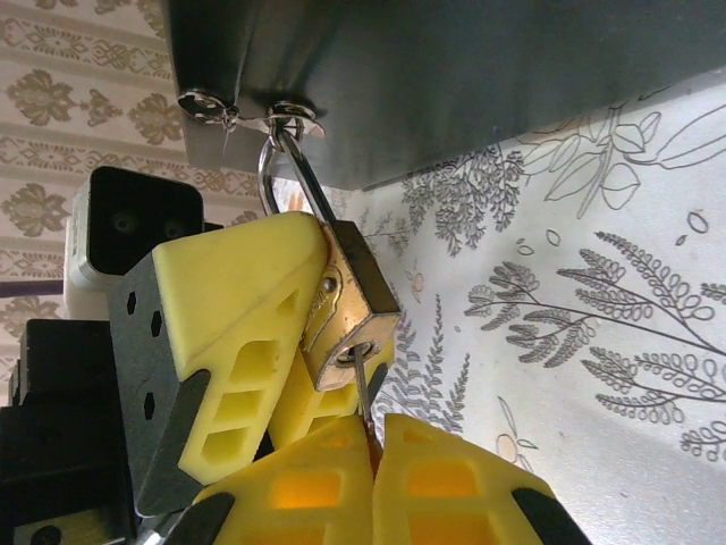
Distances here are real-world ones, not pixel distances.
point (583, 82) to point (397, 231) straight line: 11.8 cm.
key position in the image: (361, 380)
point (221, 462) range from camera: 10.2 cm.
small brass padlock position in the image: (354, 299)
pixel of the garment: No garment in view.
